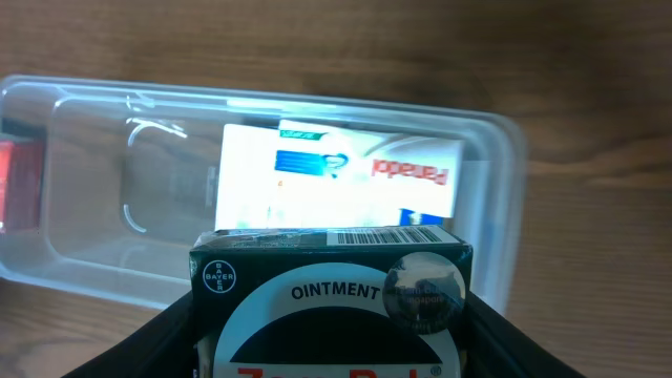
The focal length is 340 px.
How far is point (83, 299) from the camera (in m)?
0.326
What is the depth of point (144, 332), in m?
0.066
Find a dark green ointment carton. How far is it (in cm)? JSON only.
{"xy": [328, 302], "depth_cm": 7.2}
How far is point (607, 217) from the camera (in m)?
0.254
